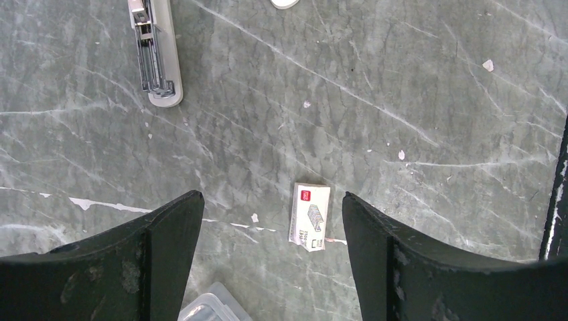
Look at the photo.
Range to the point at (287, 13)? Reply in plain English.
The point at (287, 13) has a depth from the camera of 25.3 cm.
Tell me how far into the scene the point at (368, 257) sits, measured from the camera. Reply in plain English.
From the lens, the point at (368, 257) is about 10.4 cm away.
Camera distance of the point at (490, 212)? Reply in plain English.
Along the camera's viewing axis, the point at (490, 212) is 25.4 cm out.
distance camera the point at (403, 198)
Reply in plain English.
The distance from the camera to the point at (403, 198) is 25.7 cm.
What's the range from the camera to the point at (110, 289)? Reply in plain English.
The point at (110, 289) lies at roughly 7.1 cm from the camera.
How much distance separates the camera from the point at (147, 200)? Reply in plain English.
Looking through the camera, the point at (147, 200) is about 26.7 cm away.
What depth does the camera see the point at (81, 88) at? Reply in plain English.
From where the picture was taken, the point at (81, 88) is about 26.5 cm away.
